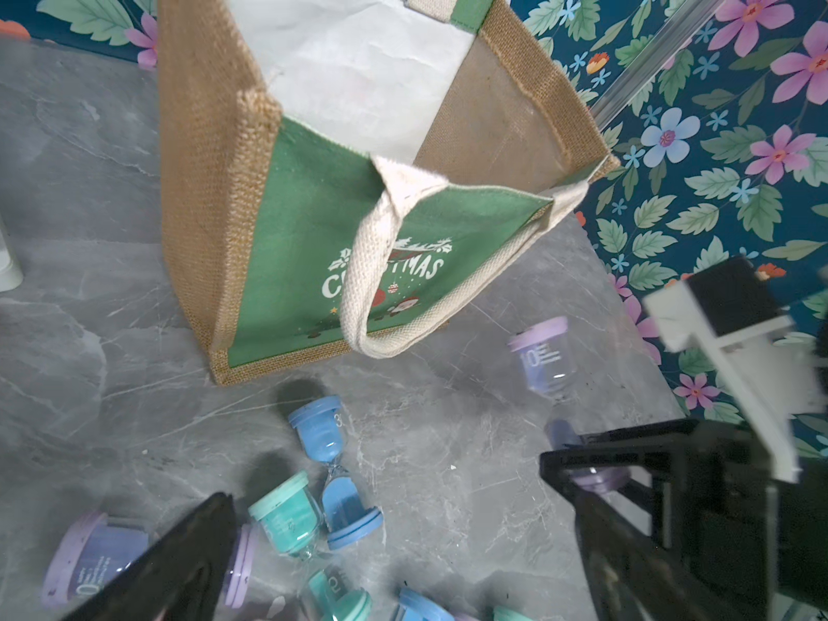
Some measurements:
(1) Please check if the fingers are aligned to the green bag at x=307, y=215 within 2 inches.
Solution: No.
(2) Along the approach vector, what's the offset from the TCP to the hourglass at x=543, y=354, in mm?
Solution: 123 millimeters.
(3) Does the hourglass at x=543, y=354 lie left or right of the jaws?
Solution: Right.
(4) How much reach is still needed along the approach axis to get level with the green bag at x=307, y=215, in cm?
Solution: 10.3 centimeters.
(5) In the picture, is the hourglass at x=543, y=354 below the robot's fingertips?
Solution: No.
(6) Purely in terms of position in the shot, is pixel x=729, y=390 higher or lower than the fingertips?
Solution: Higher.
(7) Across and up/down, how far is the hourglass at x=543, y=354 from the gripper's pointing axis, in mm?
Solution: Right: 84 millimeters, down: 34 millimeters.
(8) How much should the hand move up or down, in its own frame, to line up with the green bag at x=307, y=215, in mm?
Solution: Up: 52 millimeters.
